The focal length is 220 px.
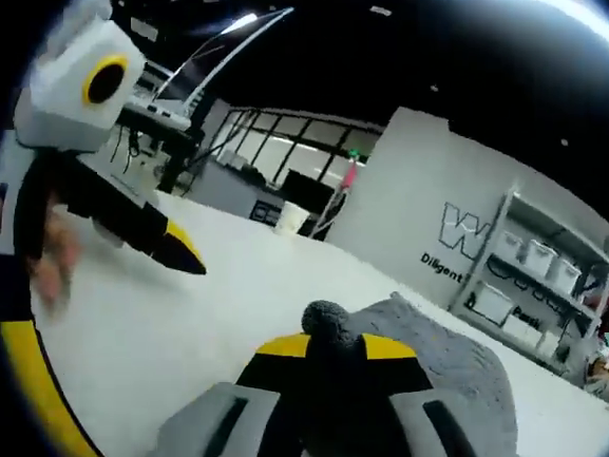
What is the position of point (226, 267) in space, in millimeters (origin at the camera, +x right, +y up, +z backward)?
(-96, -47, -258)

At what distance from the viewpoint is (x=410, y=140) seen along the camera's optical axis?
94.62 inches

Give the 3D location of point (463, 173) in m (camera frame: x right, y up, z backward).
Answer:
(1.830, 0.660, -2.066)

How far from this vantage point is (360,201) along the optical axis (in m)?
2.626

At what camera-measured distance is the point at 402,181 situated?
7.897ft

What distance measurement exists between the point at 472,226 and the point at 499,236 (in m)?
0.551

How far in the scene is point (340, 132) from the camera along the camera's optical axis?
3774mm

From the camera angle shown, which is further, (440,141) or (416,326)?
(440,141)

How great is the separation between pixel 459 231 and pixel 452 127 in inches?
53.58

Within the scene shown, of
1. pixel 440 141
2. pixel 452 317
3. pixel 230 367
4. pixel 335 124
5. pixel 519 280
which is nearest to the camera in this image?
pixel 230 367

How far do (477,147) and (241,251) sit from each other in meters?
2.921

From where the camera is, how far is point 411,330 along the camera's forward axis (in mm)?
156

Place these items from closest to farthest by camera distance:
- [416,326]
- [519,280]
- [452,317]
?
[416,326]
[452,317]
[519,280]

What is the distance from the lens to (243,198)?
2047 millimetres

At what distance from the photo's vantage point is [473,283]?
1367 millimetres

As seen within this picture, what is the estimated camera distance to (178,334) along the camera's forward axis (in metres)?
0.121

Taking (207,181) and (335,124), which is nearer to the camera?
(207,181)

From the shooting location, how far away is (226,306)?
0.184 meters

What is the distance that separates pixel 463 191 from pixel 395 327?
259.9cm

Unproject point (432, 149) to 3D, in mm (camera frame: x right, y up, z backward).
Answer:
(1506, 971, -2251)

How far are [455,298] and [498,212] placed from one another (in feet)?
3.544

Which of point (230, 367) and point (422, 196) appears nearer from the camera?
point (230, 367)

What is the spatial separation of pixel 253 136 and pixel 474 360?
19.316 ft
